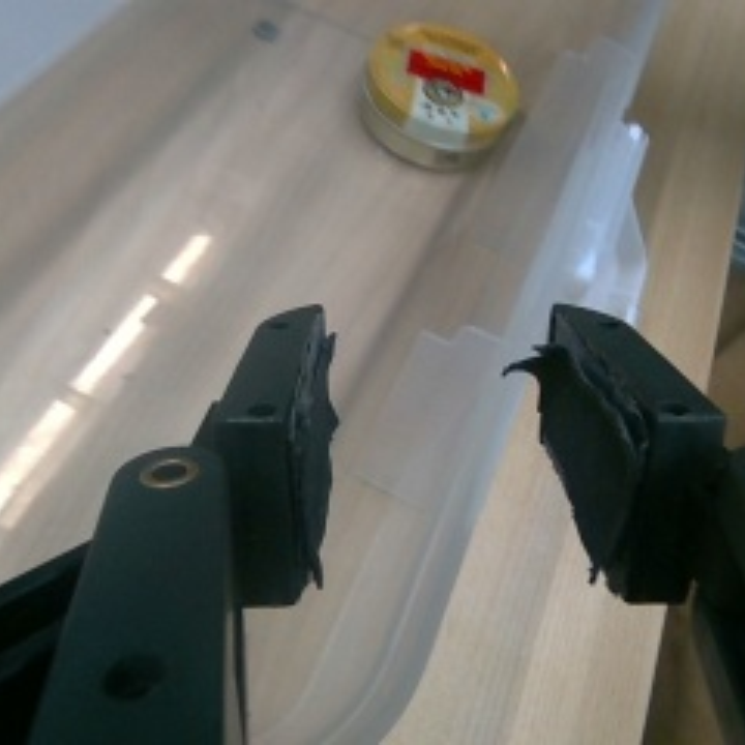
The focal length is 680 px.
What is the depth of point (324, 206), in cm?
28.1
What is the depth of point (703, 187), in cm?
33.9
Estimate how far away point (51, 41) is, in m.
0.29
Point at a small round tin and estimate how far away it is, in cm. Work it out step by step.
Location: (439, 91)
Edge pixels: (367, 61), (503, 129)
Size in pixels = sqrt((503 - 367)**2 + (129 - 61)**2) = 152 px
Physical size ~ 6.6 cm
Depth = focal length * physical size / size in pixels = 680 * 6.6 / 152 = 29.5 cm
